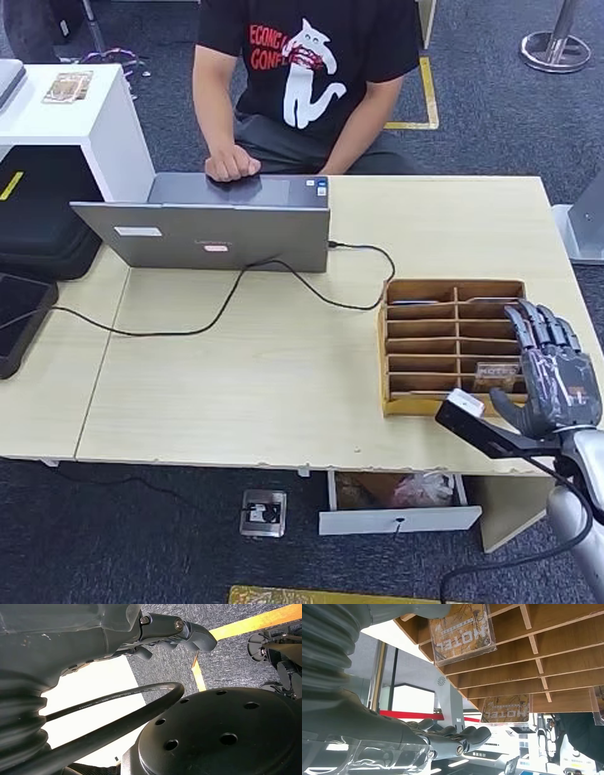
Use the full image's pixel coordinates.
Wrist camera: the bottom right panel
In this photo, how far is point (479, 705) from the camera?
211 millimetres

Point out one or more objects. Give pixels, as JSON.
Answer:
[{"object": "card", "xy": [462, 631]}]
